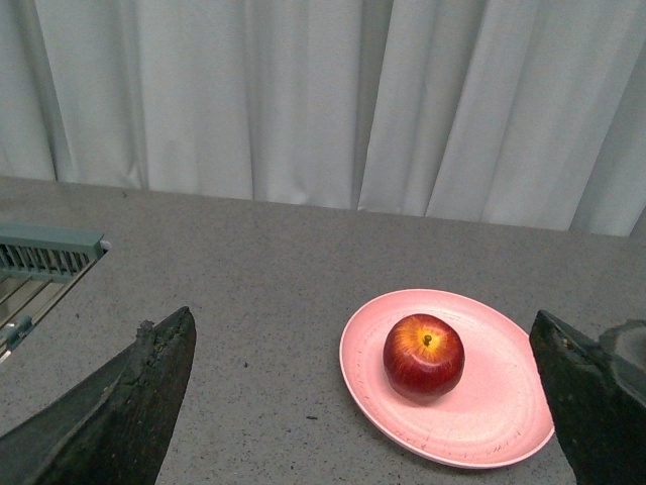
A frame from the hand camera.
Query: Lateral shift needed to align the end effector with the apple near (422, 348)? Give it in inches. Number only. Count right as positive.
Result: 3
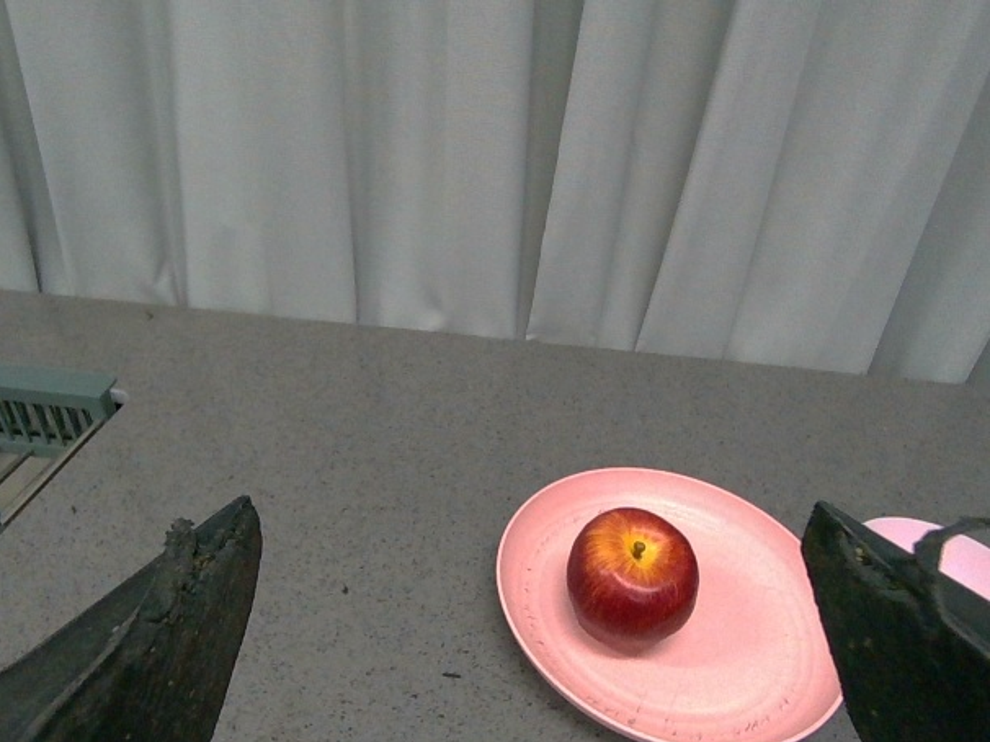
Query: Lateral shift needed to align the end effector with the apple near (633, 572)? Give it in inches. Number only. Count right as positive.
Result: 3
